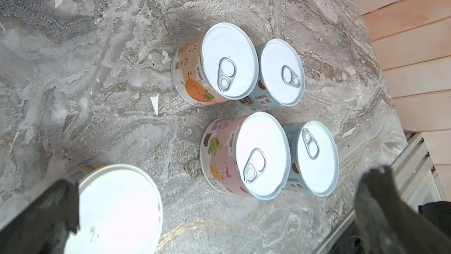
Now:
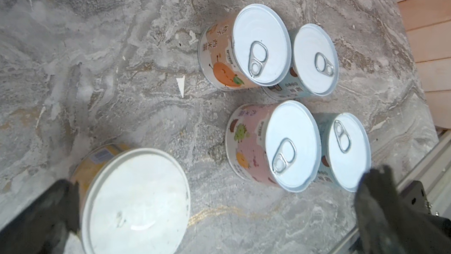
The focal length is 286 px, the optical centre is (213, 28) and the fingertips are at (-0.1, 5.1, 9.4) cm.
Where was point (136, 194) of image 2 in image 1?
[109, 209]
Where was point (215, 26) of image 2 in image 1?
[186, 46]
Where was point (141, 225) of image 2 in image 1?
[114, 239]
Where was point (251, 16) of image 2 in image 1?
[219, 34]
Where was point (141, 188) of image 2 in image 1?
[114, 203]
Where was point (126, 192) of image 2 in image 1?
[99, 208]
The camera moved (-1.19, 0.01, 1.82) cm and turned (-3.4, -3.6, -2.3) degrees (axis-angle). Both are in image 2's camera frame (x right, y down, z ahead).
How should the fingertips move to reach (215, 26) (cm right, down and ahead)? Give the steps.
In image 1: (186, 46)
Lens distortion: small
With the camera's turn undone = (186, 46) rotated by (3.4, 3.6, 2.3) degrees = (204, 28)
Parallax in x = 204 − 215 = -11 px
Pixels from centre = 204 − 213 = -9 px
Depth = (focal length × move right − pixels from centre × move ahead) ÷ parallax = (286 × (-1.19) − (-9) × 1.82) ÷ (-11) = (-340.34 − (-16.38)) ÷ (-11) = -323.96 ÷ (-11) = 29.5 cm
Right of the camera = (x − centre x) × depth ÷ focal length = (215 − 213) × 29.5 ÷ 286 = 0.2 cm
Down from the camera = (y − centre y) × depth ÷ focal length = (26 − 28) × 29.5 ÷ 286 = -0.2 cm
Offset = (right, down, depth) − fingertips = (0.2, -0.2, 29.5) − (-0.1, 5.1, 9.4) = (0.3, -5.3, 20.1) cm
Would closing now pinch that exact spot? no
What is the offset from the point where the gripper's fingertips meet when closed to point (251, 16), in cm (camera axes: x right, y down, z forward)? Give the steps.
In image 1: (219, 34)
Lens distortion: small
With the camera's turn undone = (219, 34) rotated by (3.4, 3.6, 2.3) degrees = (237, 18)
Parallax in x = 237 − 251 = -14 px
Pixels from centre = 237 − 213 = 24 px
Depth = (focal length × move right − pixels from centre × move ahead) ÷ parallax = (286 × (-1.19) − 24 × 1.82) ÷ (-14) = (-340.34 − 43.68) ÷ (-14) = -384.02 ÷ (-14) = 27.4 cm
Right of the camera ≈ 3.7 cm
Down from the camera ≈ -1.0 cm
Offset = (right, down, depth) − fingertips = (3.7, -1.0, 27.4) − (-0.1, 5.1, 9.4) = (3.8, -6.1, 18.0) cm
Would closing now pinch that exact spot? no
